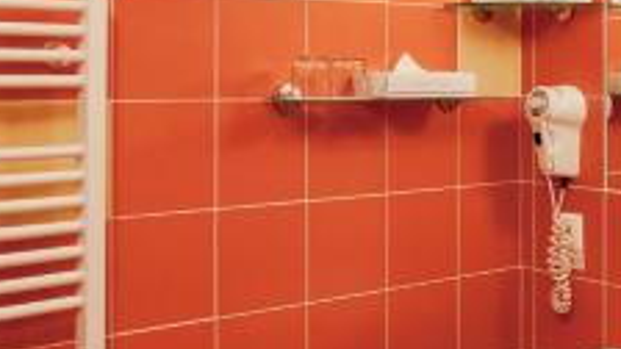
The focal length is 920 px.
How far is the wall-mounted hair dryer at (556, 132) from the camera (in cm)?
206.2
